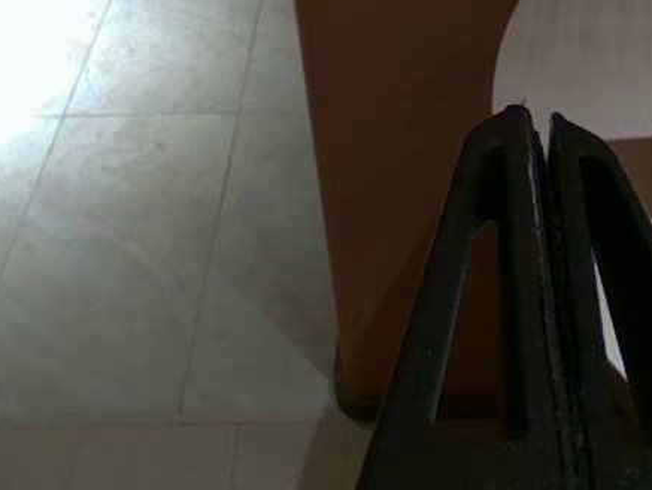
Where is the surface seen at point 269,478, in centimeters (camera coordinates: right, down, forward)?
(-6.2, 28.0, 121.0)

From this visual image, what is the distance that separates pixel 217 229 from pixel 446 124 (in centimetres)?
63.0

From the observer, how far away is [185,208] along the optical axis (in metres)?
1.52

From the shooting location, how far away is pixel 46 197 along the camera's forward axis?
1.57m

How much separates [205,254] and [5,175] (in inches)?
15.13

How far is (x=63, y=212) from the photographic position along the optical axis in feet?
5.07

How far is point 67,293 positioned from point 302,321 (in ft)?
1.11

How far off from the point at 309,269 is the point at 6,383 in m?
0.42

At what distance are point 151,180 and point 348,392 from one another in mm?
530

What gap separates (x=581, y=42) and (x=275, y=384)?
2.741ft

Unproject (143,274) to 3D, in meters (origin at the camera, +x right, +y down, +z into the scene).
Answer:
(-0.253, 0.039, 1.442)

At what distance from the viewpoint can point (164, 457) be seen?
4.083 feet

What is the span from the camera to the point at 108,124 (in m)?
1.67

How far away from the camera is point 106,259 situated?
57.78 inches

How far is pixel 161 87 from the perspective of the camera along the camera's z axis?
5.651 ft

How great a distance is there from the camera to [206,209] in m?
1.52

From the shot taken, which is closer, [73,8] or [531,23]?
[531,23]

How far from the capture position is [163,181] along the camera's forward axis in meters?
1.57

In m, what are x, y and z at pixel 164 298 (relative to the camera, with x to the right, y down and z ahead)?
(-0.218, 0.071, 1.408)
